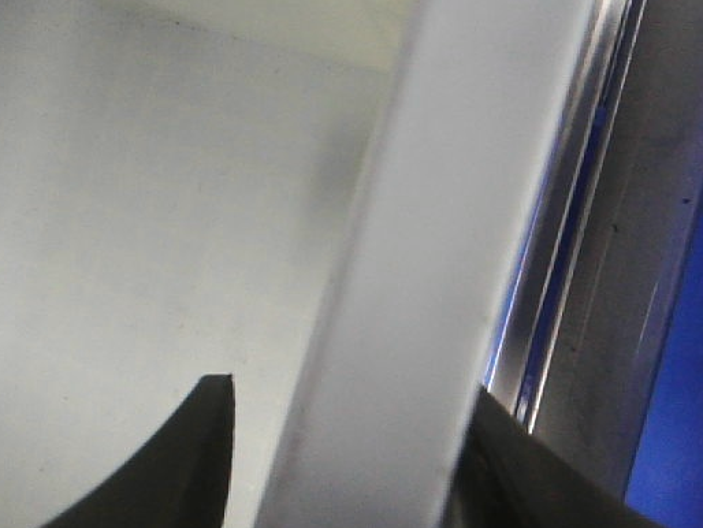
Q: Depth to the point at (x=393, y=441), please. Answer in m. Answer in JSON.
A: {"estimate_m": 0.075}
Q: please estimate depth for the point at (x=67, y=383)
Answer in m. Answer in JSON.
A: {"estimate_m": 0.310}
Q: How far does the point at (x=28, y=145) lie from the point of view of this shot in m? Answer in JSON.
A: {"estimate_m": 0.323}
Q: The point at (x=209, y=241) — depth in m? Answer in JSON.
A: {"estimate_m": 0.295}
Q: Camera distance of the point at (x=70, y=237) in m? Answer in JSON.
A: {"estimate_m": 0.314}
Q: If I'm looking through this camera, how far away is the point at (x=270, y=335) in m? Answer in JSON.
A: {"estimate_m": 0.284}
Q: Along the viewing direction, how far away is the point at (x=215, y=298) in m? Answer in JSON.
A: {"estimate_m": 0.294}
Q: Between the point at (x=393, y=441) and the point at (x=209, y=241), what's the distance in m? Answer in JSON.
A: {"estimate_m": 0.232}
